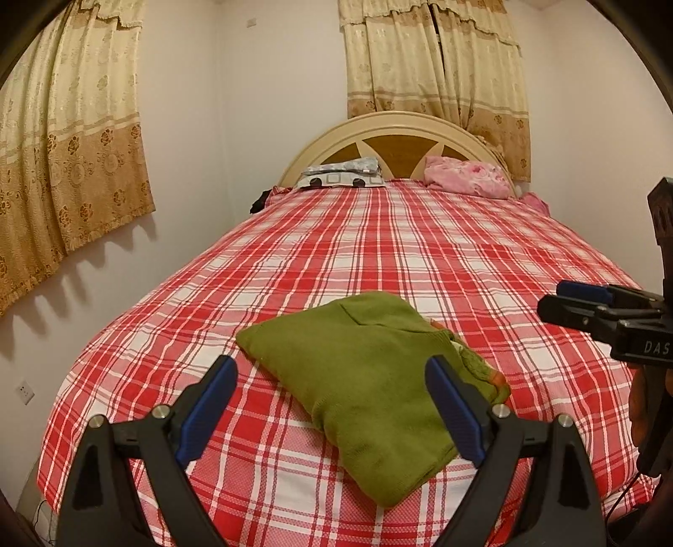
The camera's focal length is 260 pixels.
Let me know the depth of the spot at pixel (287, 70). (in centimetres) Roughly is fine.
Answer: Around 149 centimetres.
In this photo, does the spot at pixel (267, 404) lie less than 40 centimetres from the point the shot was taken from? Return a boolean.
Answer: true
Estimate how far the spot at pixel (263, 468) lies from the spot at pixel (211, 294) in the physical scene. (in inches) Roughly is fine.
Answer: 15 inches
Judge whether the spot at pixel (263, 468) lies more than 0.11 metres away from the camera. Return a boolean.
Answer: true
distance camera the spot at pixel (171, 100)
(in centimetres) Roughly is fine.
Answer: About 113 centimetres.
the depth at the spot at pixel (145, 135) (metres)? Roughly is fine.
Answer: About 1.03 metres.
